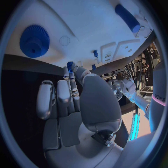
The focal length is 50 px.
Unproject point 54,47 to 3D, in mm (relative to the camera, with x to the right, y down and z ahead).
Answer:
(-65, -67, 84)

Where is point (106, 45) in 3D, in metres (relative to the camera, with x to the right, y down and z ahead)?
(0.074, -0.095, 0.114)

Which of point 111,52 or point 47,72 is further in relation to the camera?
point 47,72

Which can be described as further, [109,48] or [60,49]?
[109,48]

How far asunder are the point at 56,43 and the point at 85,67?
0.618ft

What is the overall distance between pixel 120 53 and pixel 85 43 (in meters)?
0.178

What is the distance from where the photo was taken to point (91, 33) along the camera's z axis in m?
0.073

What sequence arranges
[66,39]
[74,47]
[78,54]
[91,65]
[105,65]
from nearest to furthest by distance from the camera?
[66,39], [74,47], [78,54], [91,65], [105,65]

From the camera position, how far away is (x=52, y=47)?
83 mm

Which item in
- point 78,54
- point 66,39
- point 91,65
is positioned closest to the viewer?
point 66,39

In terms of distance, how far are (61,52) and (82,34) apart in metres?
0.067

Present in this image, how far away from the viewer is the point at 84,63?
21.0 centimetres

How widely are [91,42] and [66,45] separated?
0.197 feet

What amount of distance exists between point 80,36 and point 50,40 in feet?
0.194

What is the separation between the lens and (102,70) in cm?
42.3

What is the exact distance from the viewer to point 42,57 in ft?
0.300

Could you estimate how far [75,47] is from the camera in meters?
0.108

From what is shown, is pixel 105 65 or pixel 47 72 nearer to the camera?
pixel 47 72

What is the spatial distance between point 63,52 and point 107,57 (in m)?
0.178

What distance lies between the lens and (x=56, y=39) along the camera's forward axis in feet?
0.226

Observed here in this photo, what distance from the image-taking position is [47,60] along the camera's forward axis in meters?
0.111

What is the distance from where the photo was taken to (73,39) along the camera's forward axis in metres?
0.083

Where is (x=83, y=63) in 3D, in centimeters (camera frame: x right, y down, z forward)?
(0.5, -7.4, 20.8)
